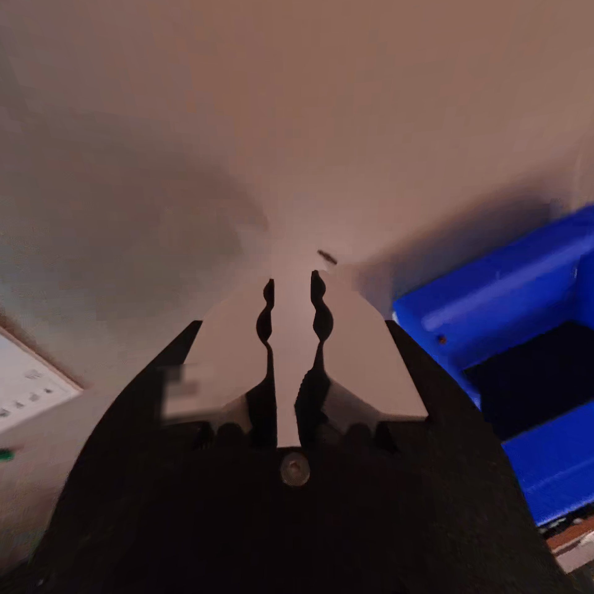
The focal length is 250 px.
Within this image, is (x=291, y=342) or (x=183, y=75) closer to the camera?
(x=183, y=75)

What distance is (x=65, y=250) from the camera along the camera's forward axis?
0.15m

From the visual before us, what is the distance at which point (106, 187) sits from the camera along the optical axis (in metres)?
0.14

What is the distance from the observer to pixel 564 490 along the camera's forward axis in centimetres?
27.0

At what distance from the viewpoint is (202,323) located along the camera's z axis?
0.303 ft

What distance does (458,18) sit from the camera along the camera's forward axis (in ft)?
0.47

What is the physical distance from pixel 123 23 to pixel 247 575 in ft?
0.65

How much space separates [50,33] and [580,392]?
425mm

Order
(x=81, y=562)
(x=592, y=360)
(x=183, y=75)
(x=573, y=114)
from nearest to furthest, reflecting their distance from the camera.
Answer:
(x=81, y=562) < (x=183, y=75) < (x=573, y=114) < (x=592, y=360)

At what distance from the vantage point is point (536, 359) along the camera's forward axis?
0.26 m

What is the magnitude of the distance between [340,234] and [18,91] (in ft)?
0.60

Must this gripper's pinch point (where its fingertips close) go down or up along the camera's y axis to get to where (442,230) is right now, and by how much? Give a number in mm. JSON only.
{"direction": "up", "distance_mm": 44}

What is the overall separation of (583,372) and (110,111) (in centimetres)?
40.9

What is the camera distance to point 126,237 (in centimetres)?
15.2

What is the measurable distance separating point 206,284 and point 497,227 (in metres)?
0.24

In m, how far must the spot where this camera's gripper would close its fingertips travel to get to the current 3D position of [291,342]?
0.09

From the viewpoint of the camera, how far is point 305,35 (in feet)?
0.43

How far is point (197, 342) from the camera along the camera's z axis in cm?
8.4

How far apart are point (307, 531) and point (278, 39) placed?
0.19 m

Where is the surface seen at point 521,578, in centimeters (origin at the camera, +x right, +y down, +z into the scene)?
(3.4, 4.2, 3.8)

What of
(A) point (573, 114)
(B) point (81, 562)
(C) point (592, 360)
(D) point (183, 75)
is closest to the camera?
(B) point (81, 562)

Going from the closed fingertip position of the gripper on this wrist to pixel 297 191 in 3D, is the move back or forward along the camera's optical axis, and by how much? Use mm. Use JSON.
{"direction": "forward", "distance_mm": 21}

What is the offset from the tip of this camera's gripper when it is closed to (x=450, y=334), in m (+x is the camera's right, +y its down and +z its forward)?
(0.159, 0.049, 0.112)

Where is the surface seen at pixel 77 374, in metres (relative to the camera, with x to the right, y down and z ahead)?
(-0.161, 0.057, 0.183)

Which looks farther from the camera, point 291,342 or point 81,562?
point 291,342

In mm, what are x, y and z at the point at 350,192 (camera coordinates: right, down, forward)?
(37, -72, 173)

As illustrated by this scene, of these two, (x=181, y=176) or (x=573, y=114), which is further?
(x=573, y=114)
